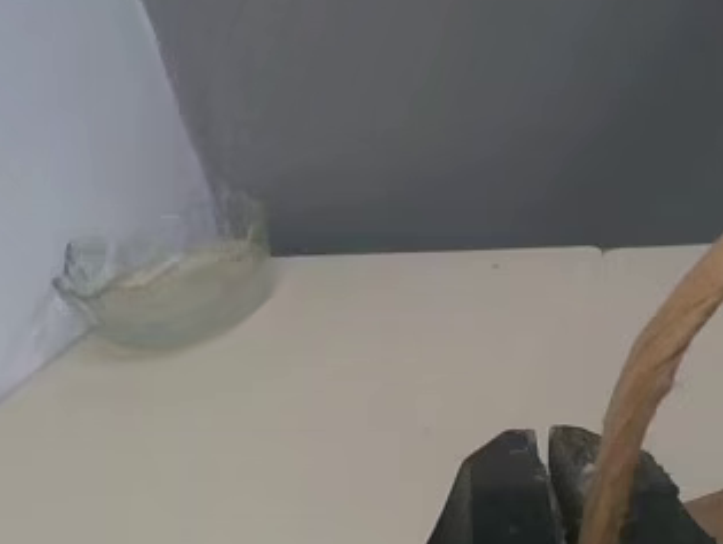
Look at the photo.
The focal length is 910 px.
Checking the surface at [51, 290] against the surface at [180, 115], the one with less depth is the surface at [51, 290].
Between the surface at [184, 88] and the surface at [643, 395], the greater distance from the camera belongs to the surface at [184, 88].
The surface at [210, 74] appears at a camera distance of 83.2 centimetres.
